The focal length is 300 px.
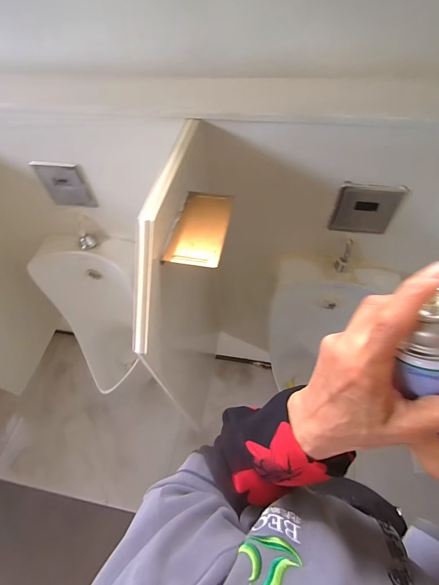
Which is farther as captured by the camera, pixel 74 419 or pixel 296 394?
pixel 74 419

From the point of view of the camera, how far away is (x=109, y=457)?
1395mm

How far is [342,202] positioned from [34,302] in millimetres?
1206

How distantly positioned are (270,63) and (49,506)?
1.837m

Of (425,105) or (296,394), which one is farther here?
(425,105)

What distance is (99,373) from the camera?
3.840 feet

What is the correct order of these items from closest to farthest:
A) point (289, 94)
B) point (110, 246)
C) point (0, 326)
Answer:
1. point (289, 94)
2. point (110, 246)
3. point (0, 326)

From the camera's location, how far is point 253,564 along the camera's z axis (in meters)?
0.222

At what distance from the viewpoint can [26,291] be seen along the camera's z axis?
3.960ft

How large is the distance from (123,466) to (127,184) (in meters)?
1.214

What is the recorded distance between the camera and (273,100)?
81.9 centimetres

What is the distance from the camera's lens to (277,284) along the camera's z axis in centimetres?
95.2

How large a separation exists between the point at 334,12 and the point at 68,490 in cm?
187.8

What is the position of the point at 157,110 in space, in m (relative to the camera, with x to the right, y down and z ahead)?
(-0.178, -0.527, 0.872)

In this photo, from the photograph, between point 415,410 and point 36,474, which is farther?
point 36,474

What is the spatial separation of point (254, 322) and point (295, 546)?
2.544 feet

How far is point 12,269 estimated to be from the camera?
114.4 centimetres

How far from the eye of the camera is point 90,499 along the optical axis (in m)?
1.325

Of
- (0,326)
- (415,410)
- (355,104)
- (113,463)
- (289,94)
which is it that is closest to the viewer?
(415,410)

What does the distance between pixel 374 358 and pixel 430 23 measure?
68.0cm

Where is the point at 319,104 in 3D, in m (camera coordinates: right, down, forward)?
(0.250, -0.469, 0.753)

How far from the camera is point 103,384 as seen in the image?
3.859 feet

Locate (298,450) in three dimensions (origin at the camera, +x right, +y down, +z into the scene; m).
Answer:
(0.067, 0.133, 0.254)
